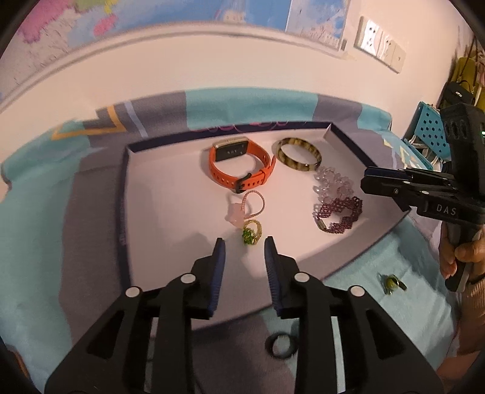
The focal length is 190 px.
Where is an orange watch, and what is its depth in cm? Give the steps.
Location: (224, 149)
Endpoints: (211, 147), (266, 181)
Size in the image = √((266 − 211)² + (181 − 147)²) = 65 px
True size ≈ 6.7 cm
Depth = focal length × true size ÷ size in the image = 190 × 6.7 ÷ 65 = 19.6 cm
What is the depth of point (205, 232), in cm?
15.1
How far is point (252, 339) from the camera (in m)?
0.103
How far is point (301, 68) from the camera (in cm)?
27.5
